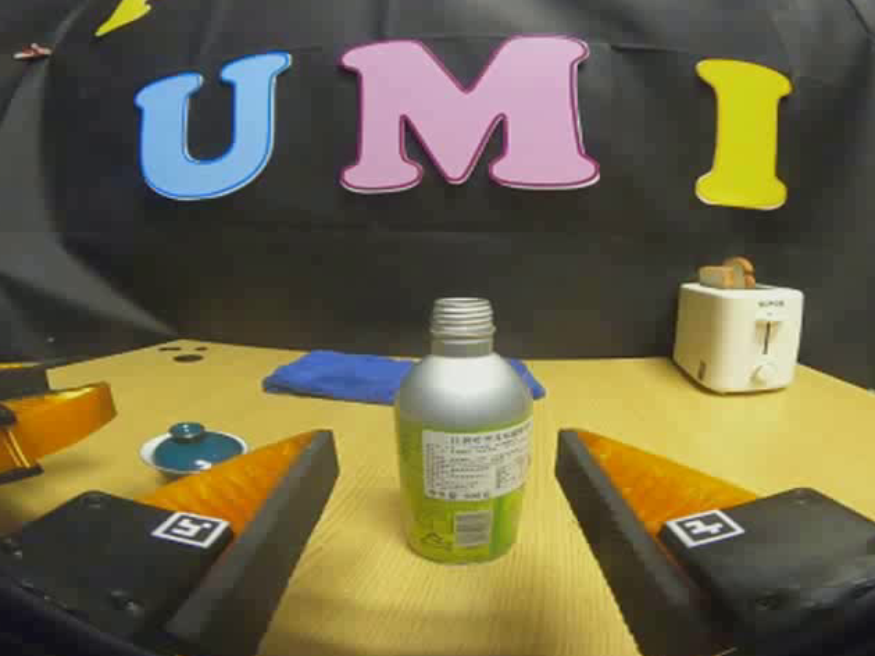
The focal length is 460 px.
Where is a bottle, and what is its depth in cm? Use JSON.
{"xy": [461, 432], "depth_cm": 19.6}
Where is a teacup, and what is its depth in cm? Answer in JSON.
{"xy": [192, 448], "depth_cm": 27.8}
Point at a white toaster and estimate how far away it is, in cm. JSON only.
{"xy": [738, 335], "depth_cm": 45.6}
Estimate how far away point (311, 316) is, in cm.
73.4
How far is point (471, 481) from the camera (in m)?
0.20
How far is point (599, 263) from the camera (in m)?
0.64
